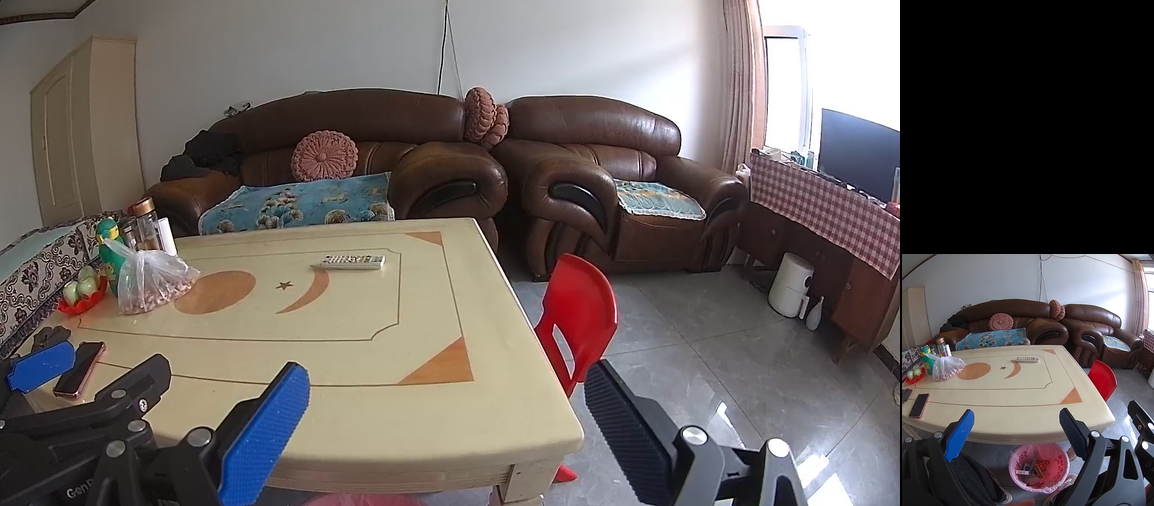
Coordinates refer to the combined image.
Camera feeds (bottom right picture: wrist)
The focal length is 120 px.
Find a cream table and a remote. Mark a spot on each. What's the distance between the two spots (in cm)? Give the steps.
Cream table: pixel (998, 389), depth ≈ 52.6 cm
Remote: pixel (1027, 359), depth ≈ 72.7 cm
Gap across the image ≈ 22.4 cm
Depth gap = 72.7 − 52.6 = 20.1 cm
Straight-line distance = √(gap across the image² + depth gap²) = √(22.4² + 20.1²) = 30.1 cm
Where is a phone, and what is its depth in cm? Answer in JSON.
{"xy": [919, 402], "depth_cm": 43.3}
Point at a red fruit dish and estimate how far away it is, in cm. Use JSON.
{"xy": [915, 376], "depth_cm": 61.3}
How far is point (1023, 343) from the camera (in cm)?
134.2
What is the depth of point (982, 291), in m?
1.72
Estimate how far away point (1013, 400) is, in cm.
46.9
